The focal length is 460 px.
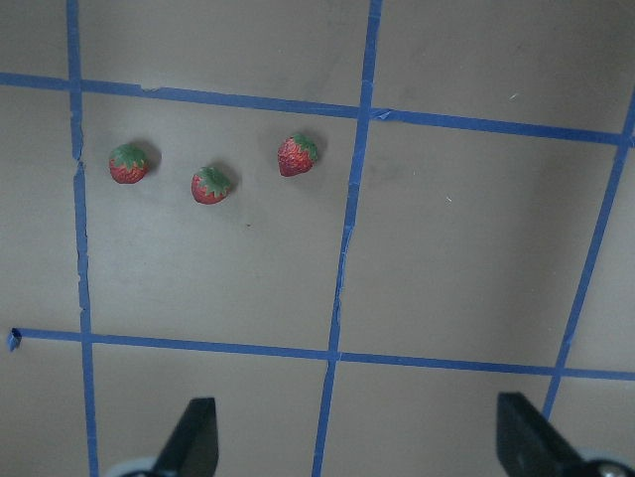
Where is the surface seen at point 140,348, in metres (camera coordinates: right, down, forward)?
(-0.175, 0.106, 0.451)

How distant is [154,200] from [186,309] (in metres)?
0.108

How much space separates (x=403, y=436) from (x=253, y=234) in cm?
27.0

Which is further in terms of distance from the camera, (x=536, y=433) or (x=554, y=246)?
(x=554, y=246)

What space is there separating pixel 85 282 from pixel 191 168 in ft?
0.493

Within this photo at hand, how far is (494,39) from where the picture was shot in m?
0.379

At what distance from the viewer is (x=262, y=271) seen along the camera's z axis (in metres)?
0.432

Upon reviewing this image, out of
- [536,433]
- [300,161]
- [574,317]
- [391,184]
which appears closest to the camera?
[536,433]

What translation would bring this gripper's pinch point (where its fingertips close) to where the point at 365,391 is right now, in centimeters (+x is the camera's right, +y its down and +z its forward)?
(3.6, 9.6, 31.2)

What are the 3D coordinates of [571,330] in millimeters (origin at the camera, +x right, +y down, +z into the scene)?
(253, 90, 459)

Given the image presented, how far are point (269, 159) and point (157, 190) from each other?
0.339ft

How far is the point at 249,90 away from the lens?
38.5 cm

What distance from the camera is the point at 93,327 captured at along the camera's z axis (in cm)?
44.3

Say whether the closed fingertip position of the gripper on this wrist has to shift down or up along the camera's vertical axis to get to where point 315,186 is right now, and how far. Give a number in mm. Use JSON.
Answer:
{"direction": "up", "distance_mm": 106}

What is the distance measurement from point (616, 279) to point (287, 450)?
0.375 meters

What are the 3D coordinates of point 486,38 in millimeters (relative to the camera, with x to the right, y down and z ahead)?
(138, -166, 378)

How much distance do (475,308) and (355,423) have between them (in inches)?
6.83

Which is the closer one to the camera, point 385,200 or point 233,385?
point 385,200

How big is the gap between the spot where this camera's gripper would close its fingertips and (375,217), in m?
0.274

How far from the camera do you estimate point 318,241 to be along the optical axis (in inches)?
16.74

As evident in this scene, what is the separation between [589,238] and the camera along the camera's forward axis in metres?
0.431

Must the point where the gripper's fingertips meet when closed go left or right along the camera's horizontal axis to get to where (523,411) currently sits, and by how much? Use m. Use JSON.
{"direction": "right", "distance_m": 0.046}

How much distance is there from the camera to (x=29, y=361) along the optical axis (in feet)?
1.481

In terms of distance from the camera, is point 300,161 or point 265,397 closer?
point 300,161

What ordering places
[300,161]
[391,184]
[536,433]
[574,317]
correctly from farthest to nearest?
[574,317], [391,184], [300,161], [536,433]

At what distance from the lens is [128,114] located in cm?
38.8

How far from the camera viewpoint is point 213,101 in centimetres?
38.7
